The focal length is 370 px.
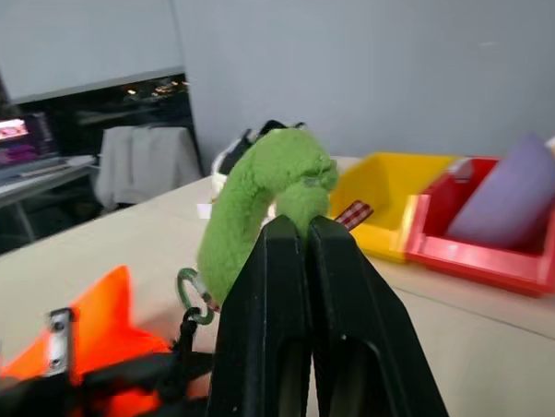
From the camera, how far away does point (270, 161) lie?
11.8 centimetres

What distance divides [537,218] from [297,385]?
1.175 feet

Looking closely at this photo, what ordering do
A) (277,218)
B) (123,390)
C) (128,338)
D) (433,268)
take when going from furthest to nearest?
(433,268)
(128,338)
(123,390)
(277,218)

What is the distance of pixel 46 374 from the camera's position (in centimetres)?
17.8

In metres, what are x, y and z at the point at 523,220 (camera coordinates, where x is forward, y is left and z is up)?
(0.331, -0.222, -0.010)

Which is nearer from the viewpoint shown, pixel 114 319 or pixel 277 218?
pixel 277 218

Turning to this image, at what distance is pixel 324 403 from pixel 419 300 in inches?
11.48

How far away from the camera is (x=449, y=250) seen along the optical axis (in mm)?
337

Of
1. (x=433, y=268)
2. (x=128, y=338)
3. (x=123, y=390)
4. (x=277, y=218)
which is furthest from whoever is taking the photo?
(x=433, y=268)

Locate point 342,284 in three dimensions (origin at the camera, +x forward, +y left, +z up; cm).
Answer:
(6.7, -1.2, -1.4)

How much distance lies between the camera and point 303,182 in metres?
0.108

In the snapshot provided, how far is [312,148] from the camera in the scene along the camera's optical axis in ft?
0.373

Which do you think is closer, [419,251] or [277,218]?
[277,218]

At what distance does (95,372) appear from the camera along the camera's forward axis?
0.199 meters

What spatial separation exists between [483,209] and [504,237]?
0.033 metres

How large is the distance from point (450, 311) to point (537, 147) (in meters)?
0.169

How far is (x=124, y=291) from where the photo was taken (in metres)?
0.309

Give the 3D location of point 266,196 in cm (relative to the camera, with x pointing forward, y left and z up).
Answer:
(12.2, 0.3, 0.4)

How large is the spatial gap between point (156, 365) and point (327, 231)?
16.6cm

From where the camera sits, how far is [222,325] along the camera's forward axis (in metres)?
0.064

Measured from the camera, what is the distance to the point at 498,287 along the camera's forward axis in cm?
32.8

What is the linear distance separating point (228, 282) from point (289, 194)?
0.109 feet

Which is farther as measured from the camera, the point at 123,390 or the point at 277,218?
the point at 123,390
